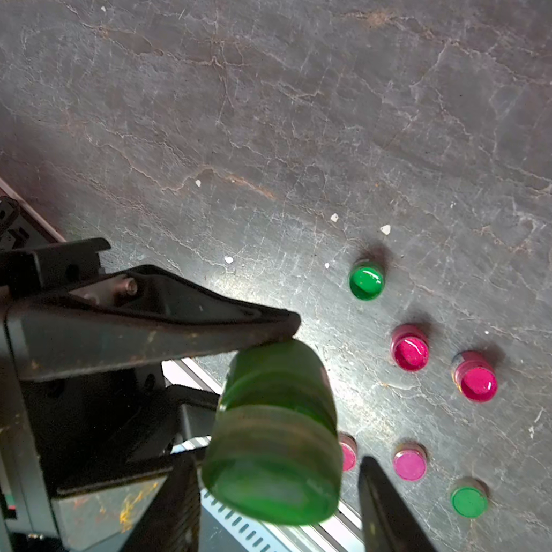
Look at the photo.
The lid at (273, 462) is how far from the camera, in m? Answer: It's about 0.082 meters away.
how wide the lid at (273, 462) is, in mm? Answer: 32 millimeters or so.
